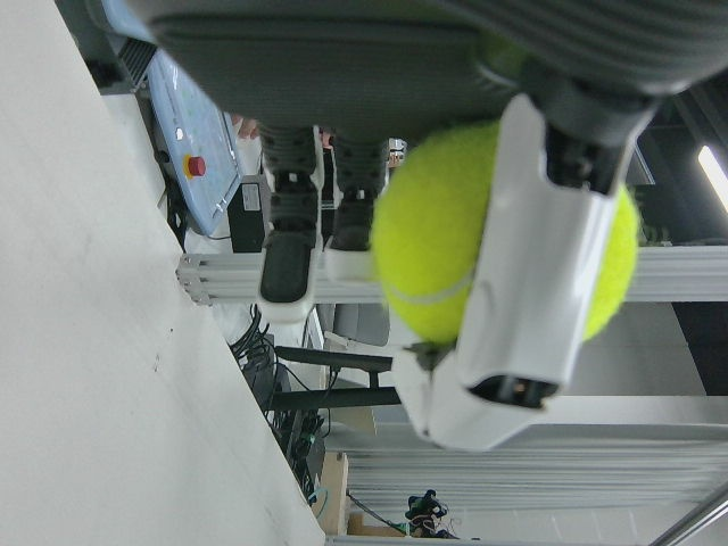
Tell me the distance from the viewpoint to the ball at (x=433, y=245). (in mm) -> Roughly 96mm.
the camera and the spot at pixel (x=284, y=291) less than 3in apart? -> No.
